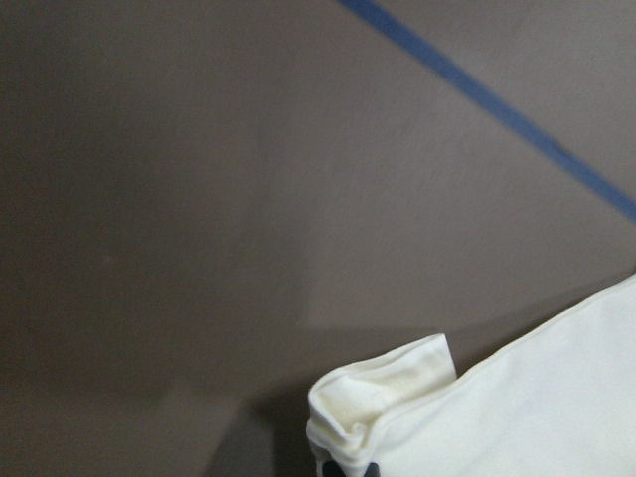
How far off is the surface at (243, 37) from whoever took this picture? Give it in cm. Roughly is fine.

18

I want to know how far the surface at (169, 70) is from the camera. Give it in cm. Roughly is fine.

17

How long would a straight line from the surface at (377, 130) to the surface at (243, 37) be? Give it in cm. Roughly is fine.

6

Looking at this photo, what's the depth of the surface at (173, 220)? Give it in cm. Roughly is fine.

17

